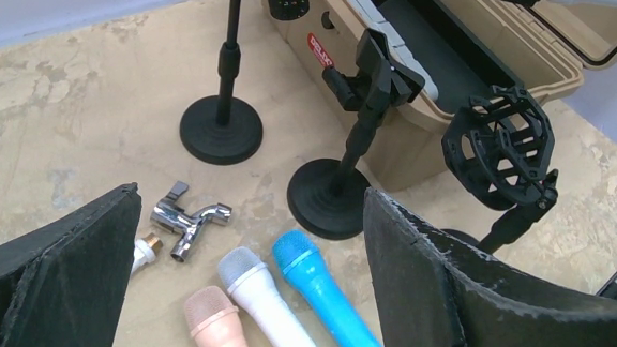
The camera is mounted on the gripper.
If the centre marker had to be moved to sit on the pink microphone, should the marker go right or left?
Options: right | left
left
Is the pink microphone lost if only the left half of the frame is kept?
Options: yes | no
no
